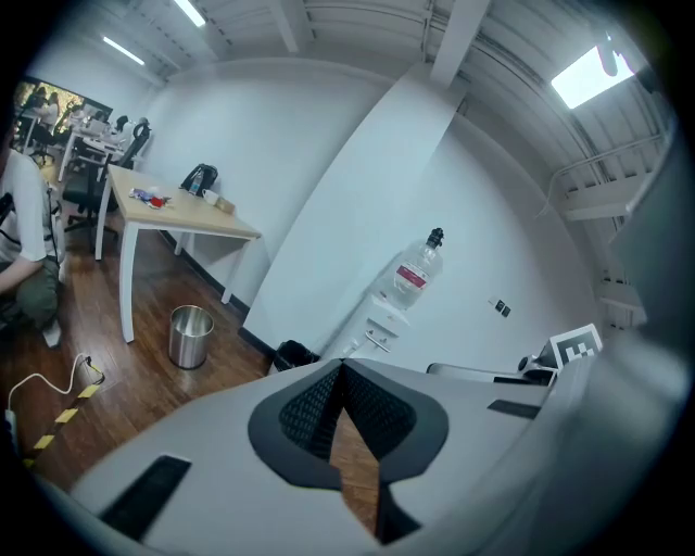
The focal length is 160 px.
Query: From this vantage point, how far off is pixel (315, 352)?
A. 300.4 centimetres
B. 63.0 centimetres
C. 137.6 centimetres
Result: C
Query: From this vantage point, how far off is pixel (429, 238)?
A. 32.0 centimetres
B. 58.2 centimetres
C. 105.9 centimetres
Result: C
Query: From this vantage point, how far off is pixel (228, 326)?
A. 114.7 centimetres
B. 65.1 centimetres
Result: A
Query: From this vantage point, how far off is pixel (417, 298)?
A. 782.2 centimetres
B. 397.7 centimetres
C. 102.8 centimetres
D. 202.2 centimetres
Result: C
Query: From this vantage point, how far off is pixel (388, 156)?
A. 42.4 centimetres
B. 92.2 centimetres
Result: B
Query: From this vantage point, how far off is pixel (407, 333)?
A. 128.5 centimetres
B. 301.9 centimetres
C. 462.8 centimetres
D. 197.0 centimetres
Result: A
